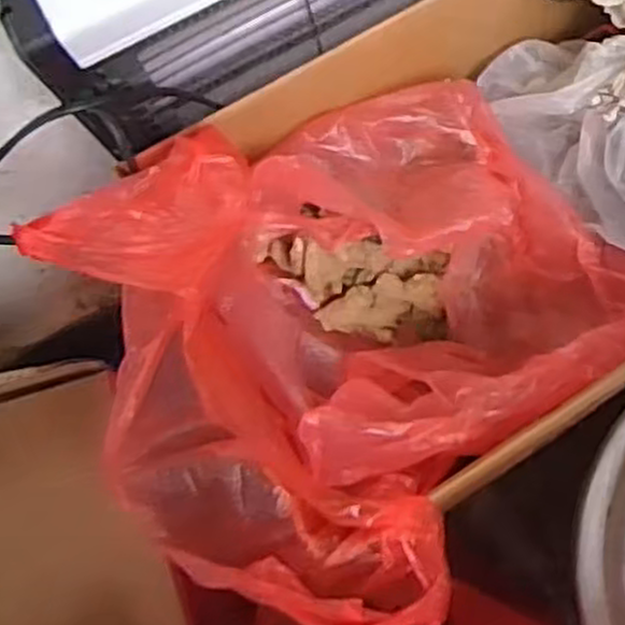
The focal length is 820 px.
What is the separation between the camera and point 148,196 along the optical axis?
394mm

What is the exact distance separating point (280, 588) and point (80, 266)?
16.9 cm

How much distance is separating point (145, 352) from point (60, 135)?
18.5 centimetres

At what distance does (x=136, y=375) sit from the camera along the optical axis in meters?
0.402

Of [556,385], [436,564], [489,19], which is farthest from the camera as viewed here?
[489,19]

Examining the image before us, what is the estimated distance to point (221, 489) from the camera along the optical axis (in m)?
0.391

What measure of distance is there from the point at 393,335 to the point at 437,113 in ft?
0.442

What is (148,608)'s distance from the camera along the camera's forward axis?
0.491 meters

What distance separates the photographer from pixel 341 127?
0.469 meters

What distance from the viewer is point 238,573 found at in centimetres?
39.7

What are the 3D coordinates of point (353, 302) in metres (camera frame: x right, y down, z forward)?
(0.026, -0.007, 0.484)

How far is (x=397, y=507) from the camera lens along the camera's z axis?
0.369 m

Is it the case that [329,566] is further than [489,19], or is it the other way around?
[489,19]

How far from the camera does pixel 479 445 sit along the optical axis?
0.399m

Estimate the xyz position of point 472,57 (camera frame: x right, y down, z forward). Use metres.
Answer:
(0.103, -0.164, 0.505)

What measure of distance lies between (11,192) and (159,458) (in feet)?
0.677

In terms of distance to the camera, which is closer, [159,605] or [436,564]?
[436,564]

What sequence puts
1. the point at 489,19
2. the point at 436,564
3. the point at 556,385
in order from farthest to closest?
1. the point at 489,19
2. the point at 556,385
3. the point at 436,564

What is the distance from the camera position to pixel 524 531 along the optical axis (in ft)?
2.430

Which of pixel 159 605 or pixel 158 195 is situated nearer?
pixel 158 195

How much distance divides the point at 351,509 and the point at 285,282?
0.158m

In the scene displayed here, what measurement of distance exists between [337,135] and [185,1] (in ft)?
0.433

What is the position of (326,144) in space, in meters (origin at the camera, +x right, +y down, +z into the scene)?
(0.009, -0.098, 0.471)
